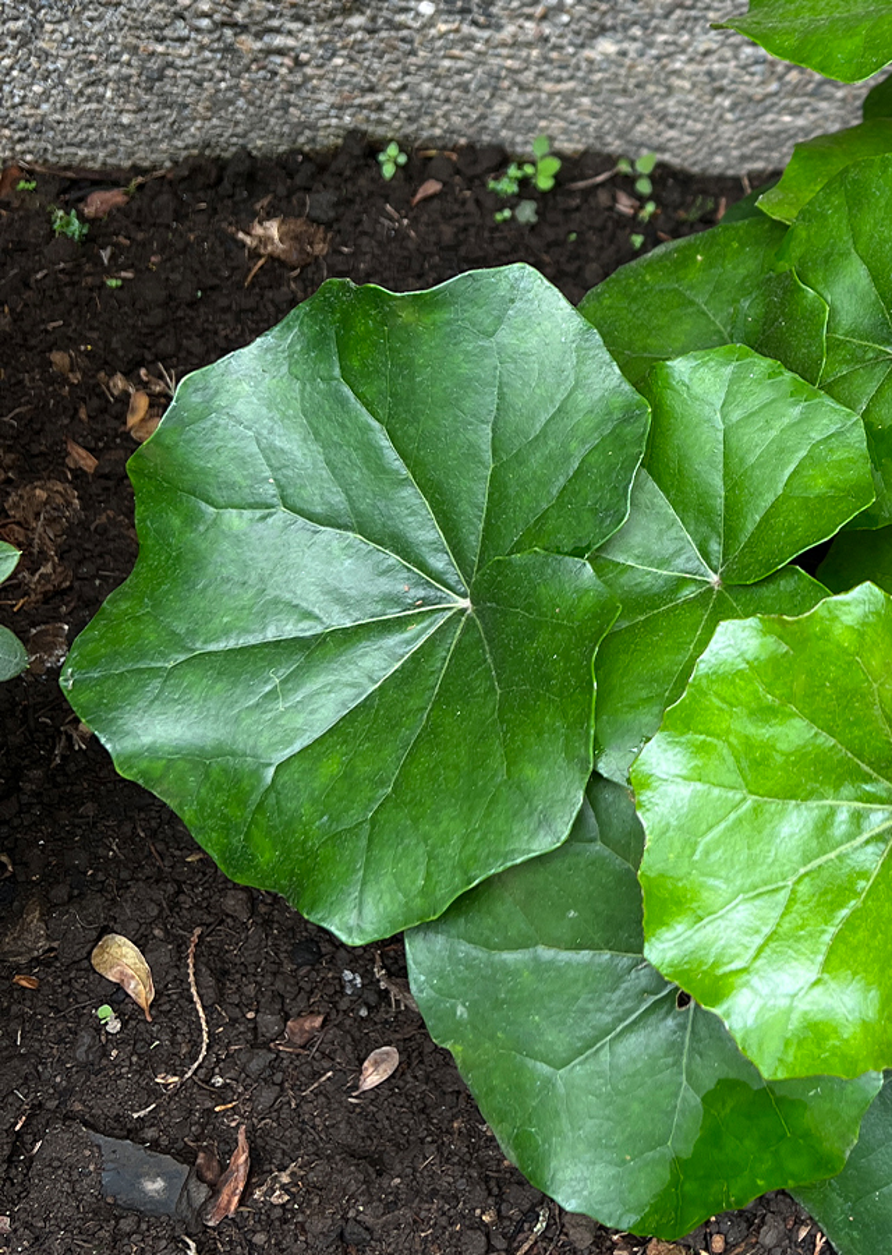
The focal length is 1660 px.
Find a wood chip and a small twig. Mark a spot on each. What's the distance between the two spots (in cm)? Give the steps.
Wood chip: at (230, 1184), depth ≈ 63.6 cm
Small twig: at (201, 1018), depth ≈ 65.2 cm
Difference in the image plane ≈ 6.1 cm
Depth difference = 65.2 − 63.6 = 1.6 cm
Straight-line distance = √(difference in the image plane² + depth difference²) = √(6.1² + 1.6²) = 6.3 cm
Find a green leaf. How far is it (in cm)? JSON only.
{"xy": [370, 596], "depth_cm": 58.4}
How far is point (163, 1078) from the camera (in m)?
0.645
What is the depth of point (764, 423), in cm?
56.8
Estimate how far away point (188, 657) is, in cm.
57.8
